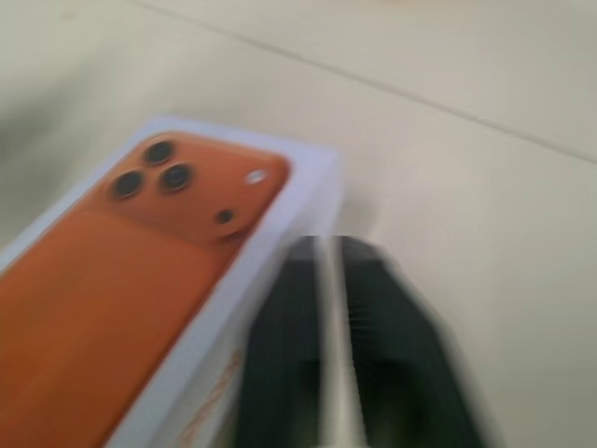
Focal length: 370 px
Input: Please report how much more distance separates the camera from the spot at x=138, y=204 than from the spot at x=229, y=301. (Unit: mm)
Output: 33 mm
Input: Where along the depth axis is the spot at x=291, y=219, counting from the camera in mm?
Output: 100 mm
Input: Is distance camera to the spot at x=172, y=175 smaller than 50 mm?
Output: no
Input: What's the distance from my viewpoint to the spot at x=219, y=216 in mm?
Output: 106 mm
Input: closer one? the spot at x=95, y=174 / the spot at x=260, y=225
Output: the spot at x=260, y=225
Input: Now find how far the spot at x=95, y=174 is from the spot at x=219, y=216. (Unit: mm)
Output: 49 mm
